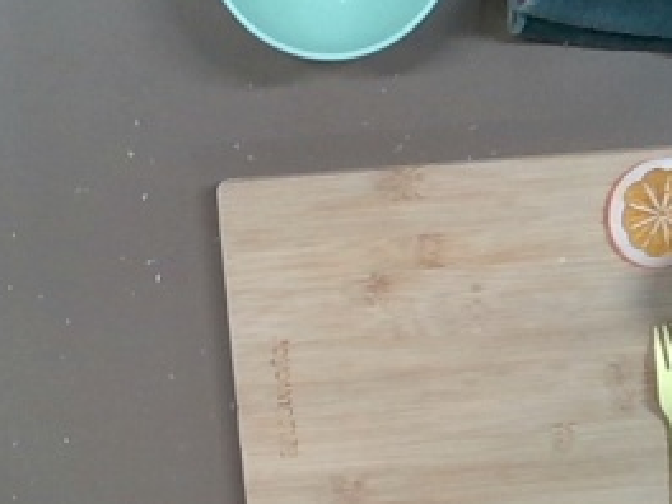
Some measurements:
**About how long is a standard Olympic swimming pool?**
An Olympic swimming pool is 50 metres long.

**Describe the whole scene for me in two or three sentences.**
A light wooden board lies on a grey-brown surface scattered with small pale specks. At the right edge, a round orange-slice piece and a yellow-green fork are partly in view. Part of a turquoise bowl and a folded dark blue-green cloth show along the top.

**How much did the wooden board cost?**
Can't tell from the photo.

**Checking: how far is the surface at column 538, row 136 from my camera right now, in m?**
0.537 m.

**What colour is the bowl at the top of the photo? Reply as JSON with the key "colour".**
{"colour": "turquoise"}

